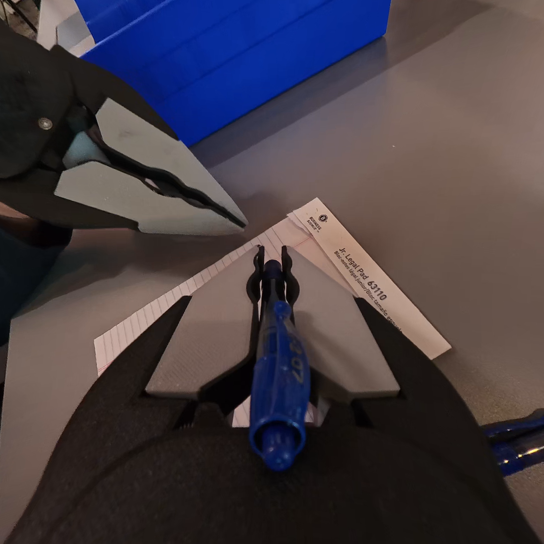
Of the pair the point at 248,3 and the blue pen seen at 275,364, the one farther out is the point at 248,3.
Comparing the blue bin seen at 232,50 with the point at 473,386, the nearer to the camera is the point at 473,386.
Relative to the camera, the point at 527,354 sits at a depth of 12.1cm.
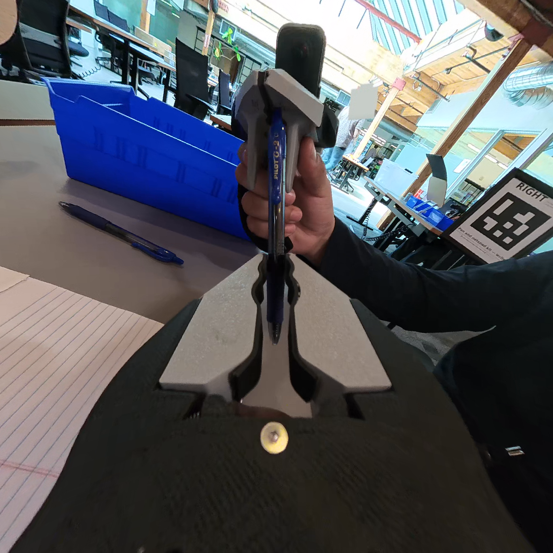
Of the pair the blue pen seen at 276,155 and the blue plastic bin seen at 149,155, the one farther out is the blue plastic bin.
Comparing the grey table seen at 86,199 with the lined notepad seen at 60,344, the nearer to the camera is the lined notepad.
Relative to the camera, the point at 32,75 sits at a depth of 216.0cm.
